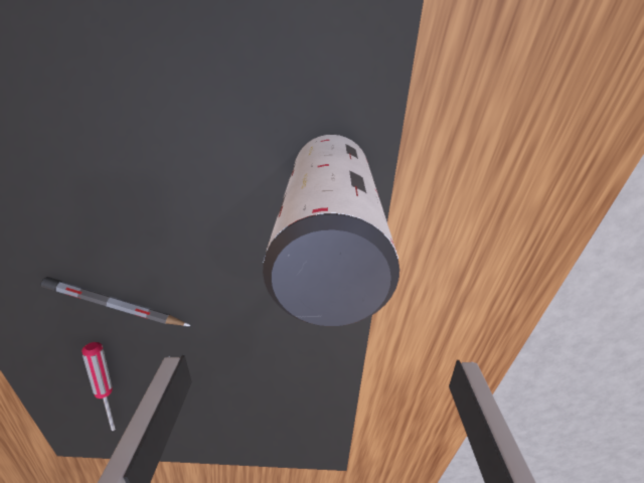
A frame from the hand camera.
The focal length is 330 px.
Q1. What distance is the pencil at <110, 301> from the camera at? Report lengths in inches.
A1. 11.8 inches

Q2. What distance is the can at <331, 238> from the camera at? Report lengths in inches.
A2. 4.5 inches

Q3. What distance is the screwdriver at <99, 374> from the camera at? Report lengths in inches.
A3. 13.3 inches

Q4. What distance is the point at <606, 374> from the camera at? Report lengths in inches.
A4. 67.7 inches

Q5. What distance is the point at <287, 123> from the camera at? Report lengths in inches.
A5. 8.9 inches

Q6. What distance is the point at <203, 25> from the camera at? Report lengths in inches.
A6. 7.8 inches

Q7. the point at <373, 469> or the point at <9, 242> nearer to camera
A7. the point at <9, 242>

Q8. Depth-wise, which is further back, the point at <264, 427> or the point at <421, 263>?
A8. the point at <264, 427>

